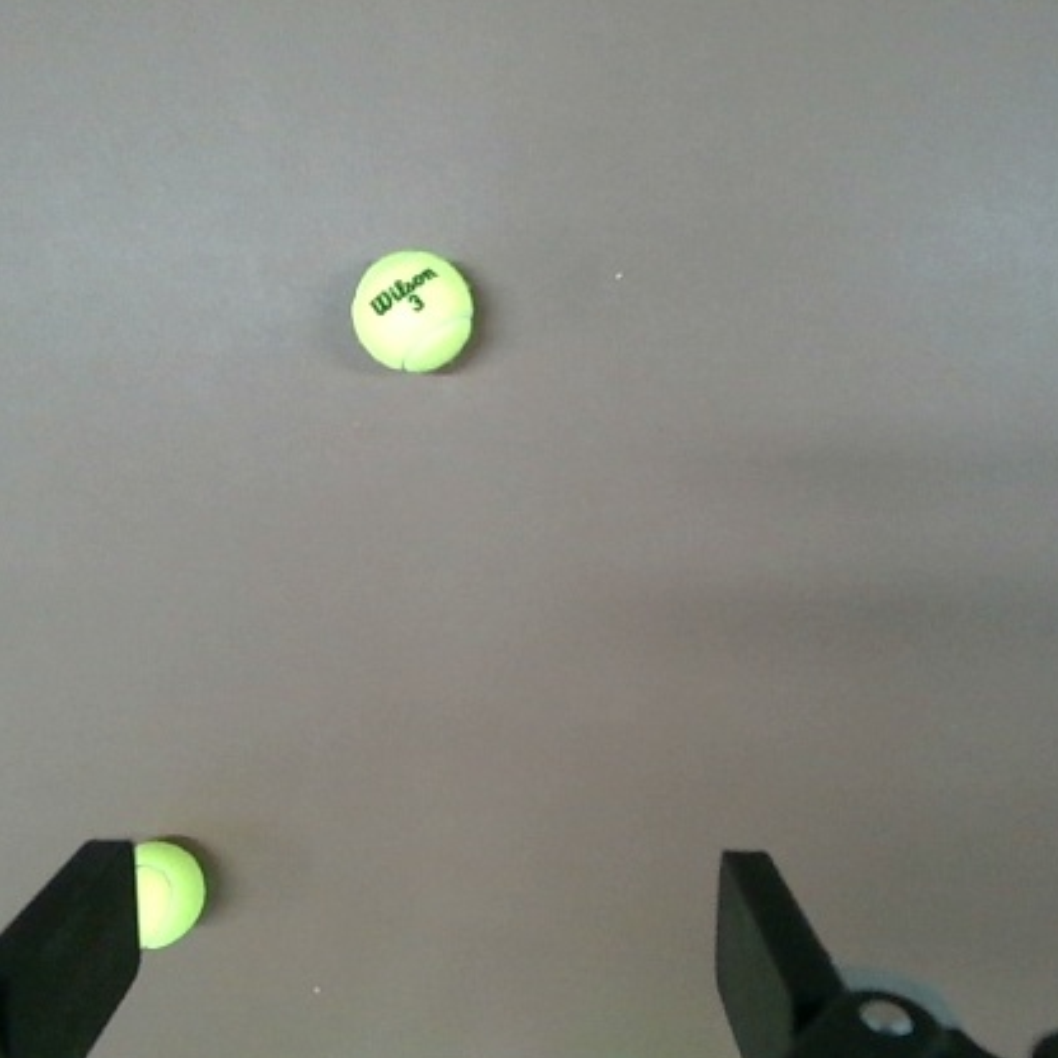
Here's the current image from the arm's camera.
estimated width of the tennis ball at column 415, row 314: 3 in
